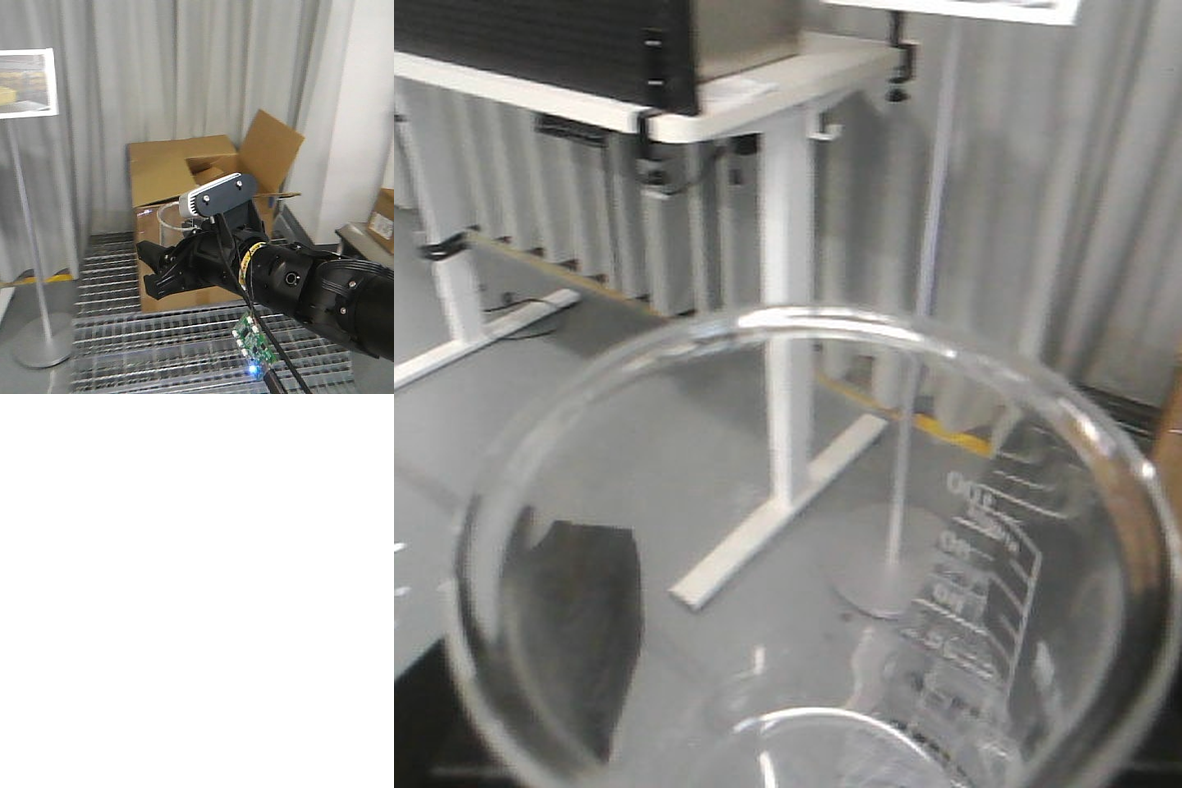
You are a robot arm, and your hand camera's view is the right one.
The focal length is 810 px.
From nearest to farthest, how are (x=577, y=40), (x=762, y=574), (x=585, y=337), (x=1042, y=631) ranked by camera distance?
(x=1042, y=631) < (x=577, y=40) < (x=762, y=574) < (x=585, y=337)

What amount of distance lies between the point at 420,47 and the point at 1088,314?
125.1 centimetres

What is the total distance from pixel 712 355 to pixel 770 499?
4.376ft

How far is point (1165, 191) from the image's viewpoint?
1440mm

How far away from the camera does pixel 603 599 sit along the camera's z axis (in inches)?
4.36

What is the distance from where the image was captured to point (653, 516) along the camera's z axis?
0.415 feet

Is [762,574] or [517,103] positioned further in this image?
[762,574]

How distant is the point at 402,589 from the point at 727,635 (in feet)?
2.149

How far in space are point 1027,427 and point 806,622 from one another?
1207 mm

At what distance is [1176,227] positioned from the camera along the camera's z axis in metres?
1.465

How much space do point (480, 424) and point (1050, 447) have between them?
1957 mm

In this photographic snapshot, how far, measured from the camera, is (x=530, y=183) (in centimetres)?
244.2

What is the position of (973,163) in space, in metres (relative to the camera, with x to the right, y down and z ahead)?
(0.355, -0.440, 1.525)

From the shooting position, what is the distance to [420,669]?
0.089 m

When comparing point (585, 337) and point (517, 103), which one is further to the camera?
point (585, 337)

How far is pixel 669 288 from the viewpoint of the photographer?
2203mm

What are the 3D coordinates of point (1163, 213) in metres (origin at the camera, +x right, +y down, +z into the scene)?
(0.687, -0.333, 1.463)

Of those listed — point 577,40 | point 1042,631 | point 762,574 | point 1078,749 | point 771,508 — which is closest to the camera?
point 1078,749

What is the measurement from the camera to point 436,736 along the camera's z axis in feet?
0.272

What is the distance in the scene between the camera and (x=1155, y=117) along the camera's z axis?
53.09 inches

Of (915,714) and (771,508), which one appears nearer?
(915,714)

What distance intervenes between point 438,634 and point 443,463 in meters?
0.482

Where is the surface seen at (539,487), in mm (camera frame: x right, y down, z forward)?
(-32, 12, 106)
